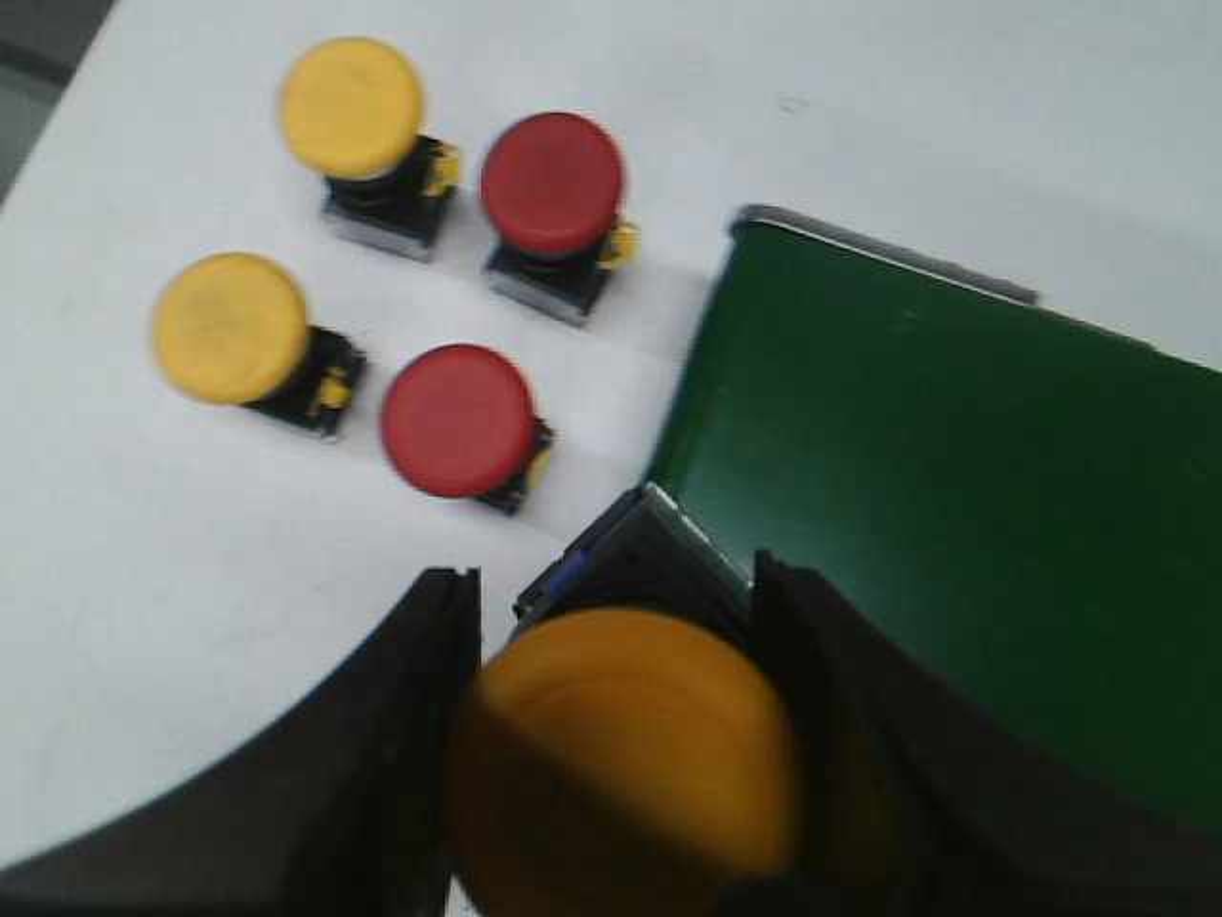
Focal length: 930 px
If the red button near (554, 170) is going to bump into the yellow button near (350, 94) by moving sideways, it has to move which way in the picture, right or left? left
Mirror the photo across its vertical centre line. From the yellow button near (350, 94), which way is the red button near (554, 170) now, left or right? left
